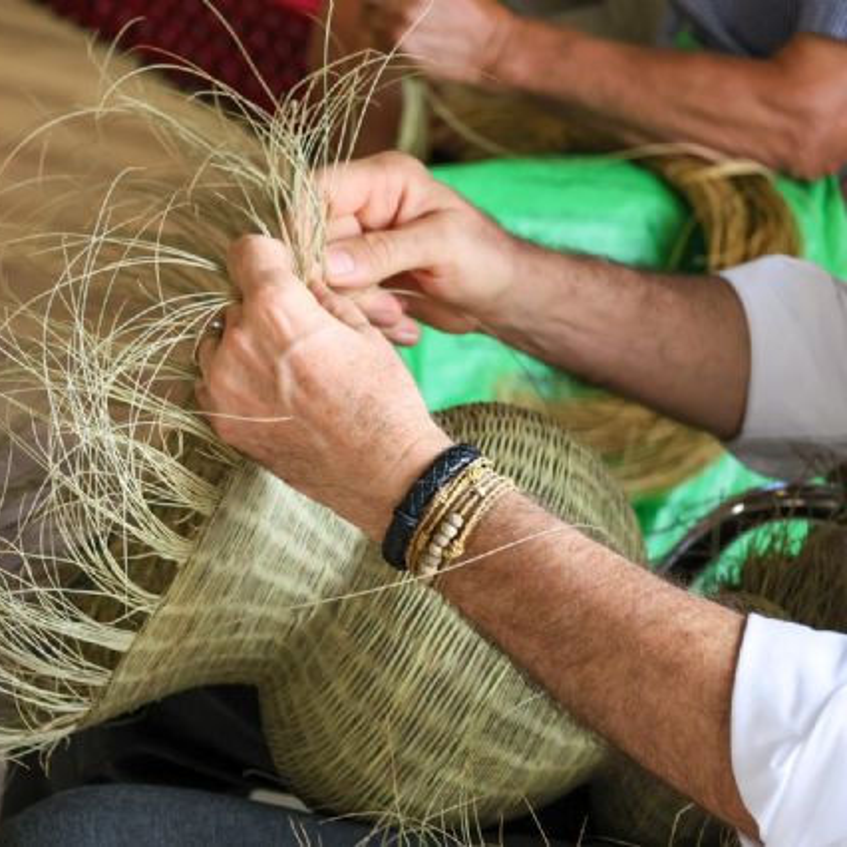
Q1. Find the true width of the woven straw basket at (x=376, y=647). Round it. Tell me briefly.
A1. In reality, the woven straw basket at (x=376, y=647) is 0.18 m wide.

